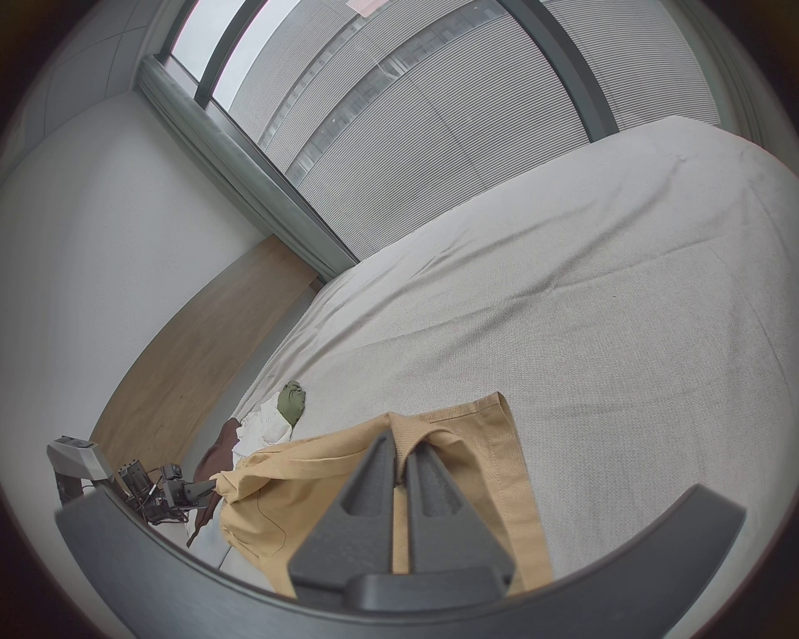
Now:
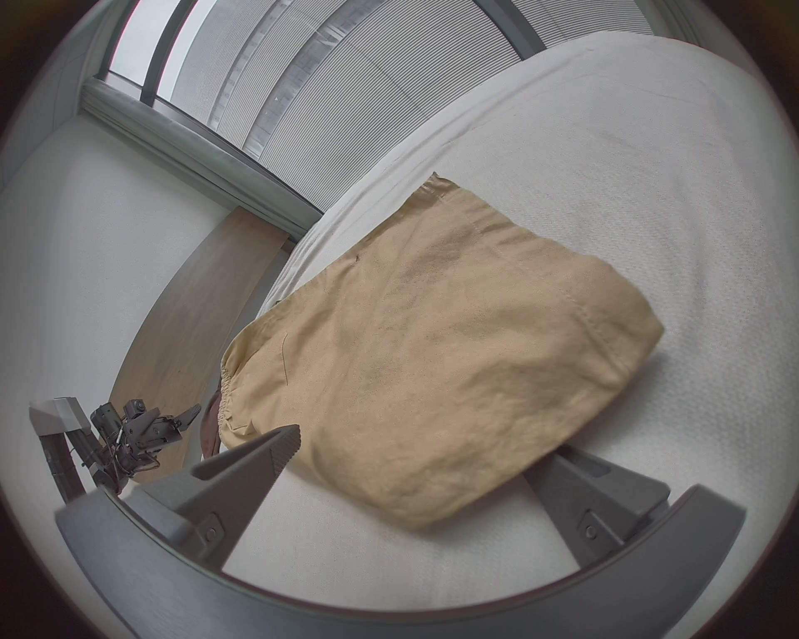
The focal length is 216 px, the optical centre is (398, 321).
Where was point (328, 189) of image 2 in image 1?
[365, 235]
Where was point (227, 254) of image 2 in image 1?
[252, 284]
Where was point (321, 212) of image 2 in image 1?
[353, 260]
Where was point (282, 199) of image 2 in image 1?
[317, 238]
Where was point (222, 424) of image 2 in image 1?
[225, 520]
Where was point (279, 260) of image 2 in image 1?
[303, 300]
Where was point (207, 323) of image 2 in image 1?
[219, 354]
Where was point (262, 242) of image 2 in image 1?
[290, 277]
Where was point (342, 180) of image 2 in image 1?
[381, 232]
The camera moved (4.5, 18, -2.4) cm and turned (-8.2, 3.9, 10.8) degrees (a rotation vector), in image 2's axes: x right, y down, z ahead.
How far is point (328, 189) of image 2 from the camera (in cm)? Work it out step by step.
Same point in image 1: (365, 235)
Lens distortion: too large to triangulate
Estimated depth ≈ 109.3 cm
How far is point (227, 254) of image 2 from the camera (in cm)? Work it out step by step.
Same point in image 1: (252, 284)
Lens distortion: too large to triangulate
Estimated depth ≈ 94.3 cm
